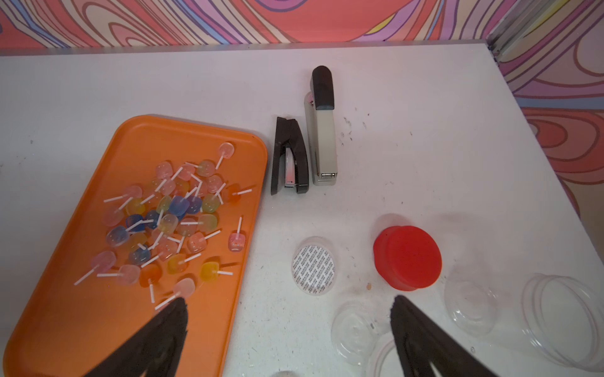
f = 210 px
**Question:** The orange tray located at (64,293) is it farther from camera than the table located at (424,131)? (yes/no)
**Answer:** no

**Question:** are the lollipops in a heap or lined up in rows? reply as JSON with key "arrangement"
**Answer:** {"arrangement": "heap"}

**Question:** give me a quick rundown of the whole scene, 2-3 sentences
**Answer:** A white table holds an orange tray of colourful lollipops on the left, with a couple of staplers near the middle. To the right are a red round item and several clear containers, and a swirly multicoloured pattern runs along the far edge. Two dark gripper fingers poke in at the bottom.

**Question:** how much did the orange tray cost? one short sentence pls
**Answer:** The photo can't tell me its price.

